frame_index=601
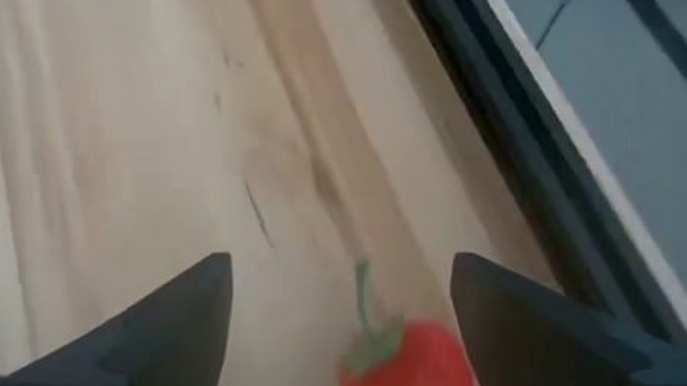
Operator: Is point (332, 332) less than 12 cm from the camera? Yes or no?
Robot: no
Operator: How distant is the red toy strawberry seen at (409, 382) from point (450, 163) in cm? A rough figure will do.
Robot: My estimate is 9 cm.
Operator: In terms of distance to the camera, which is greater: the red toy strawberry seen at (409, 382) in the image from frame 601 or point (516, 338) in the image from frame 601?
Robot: The red toy strawberry seen at (409, 382) in the image from frame 601 is deeper.
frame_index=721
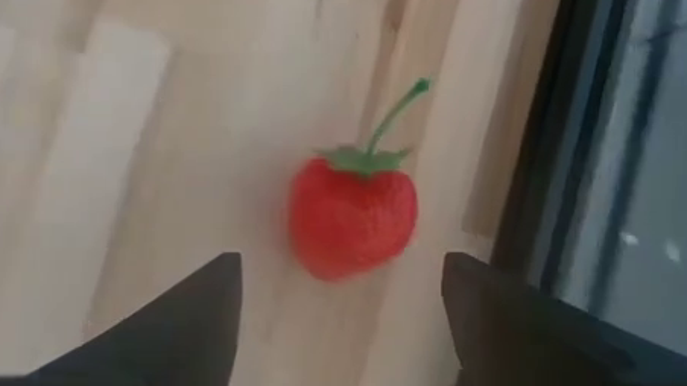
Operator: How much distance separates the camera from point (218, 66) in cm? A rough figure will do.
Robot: It's roughly 15 cm from the lens.
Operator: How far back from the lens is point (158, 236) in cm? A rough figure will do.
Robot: It's about 15 cm away.
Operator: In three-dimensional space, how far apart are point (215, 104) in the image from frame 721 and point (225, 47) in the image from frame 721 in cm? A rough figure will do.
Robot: ~2 cm
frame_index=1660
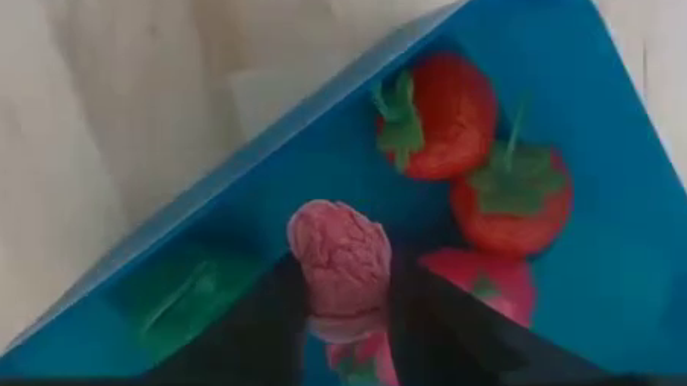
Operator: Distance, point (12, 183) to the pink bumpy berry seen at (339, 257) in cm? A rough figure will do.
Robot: roughly 14 cm
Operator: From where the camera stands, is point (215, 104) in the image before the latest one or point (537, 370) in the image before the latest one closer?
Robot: Point (537, 370) in the image before the latest one, it seems.
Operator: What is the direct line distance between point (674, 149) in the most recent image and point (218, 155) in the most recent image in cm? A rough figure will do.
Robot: roughly 18 cm
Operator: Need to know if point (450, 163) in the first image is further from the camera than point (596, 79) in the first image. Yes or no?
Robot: no
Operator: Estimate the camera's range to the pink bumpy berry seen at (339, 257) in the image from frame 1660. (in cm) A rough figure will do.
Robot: Its depth is about 10 cm.
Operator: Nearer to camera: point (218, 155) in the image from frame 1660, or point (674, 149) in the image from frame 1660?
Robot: Point (218, 155) in the image from frame 1660, by the look of it.
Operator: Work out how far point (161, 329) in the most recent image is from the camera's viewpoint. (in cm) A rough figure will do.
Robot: 16 cm or so.
